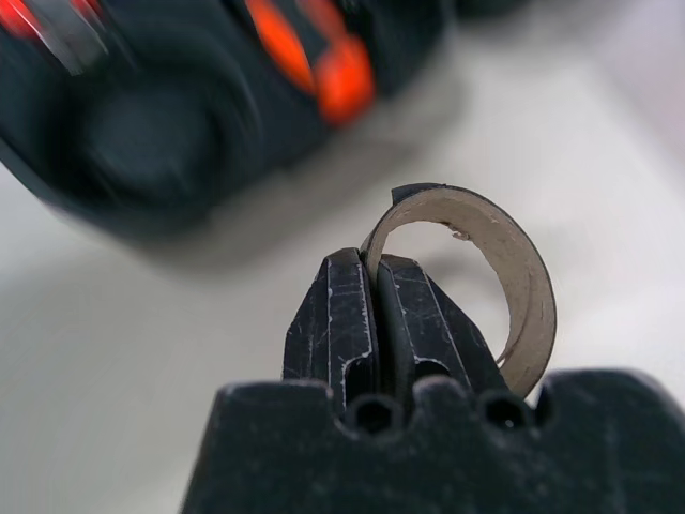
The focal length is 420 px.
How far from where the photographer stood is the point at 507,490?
0.05 m

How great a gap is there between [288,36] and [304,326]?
0.10 m

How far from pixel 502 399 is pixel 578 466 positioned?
0.01 m

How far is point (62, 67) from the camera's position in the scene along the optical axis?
125 millimetres

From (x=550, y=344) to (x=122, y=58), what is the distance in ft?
0.49

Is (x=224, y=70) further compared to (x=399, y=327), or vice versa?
(x=224, y=70)

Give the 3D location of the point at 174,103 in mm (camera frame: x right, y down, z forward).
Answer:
(-51, -48, 133)

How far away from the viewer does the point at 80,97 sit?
4.95 inches

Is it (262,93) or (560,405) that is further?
(262,93)

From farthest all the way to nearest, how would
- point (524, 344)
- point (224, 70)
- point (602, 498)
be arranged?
point (224, 70) > point (524, 344) > point (602, 498)

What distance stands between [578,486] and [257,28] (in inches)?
5.63

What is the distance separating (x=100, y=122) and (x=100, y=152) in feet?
0.03

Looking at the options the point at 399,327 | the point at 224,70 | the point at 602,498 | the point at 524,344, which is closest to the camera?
the point at 602,498

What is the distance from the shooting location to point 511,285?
0.387 ft

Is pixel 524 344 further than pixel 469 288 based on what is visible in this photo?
No

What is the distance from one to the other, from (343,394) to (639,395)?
0.04m

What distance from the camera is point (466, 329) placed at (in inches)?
2.75

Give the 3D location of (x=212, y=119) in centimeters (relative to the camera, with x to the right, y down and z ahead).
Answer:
(-3.9, -4.3, 13.3)

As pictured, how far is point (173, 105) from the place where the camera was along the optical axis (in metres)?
0.13

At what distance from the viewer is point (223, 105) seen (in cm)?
13.4

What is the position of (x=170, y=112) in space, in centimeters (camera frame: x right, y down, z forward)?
(-5.2, -4.4, 13.1)

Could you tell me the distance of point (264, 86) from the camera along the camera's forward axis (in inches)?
5.24

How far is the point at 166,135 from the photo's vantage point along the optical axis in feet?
0.42
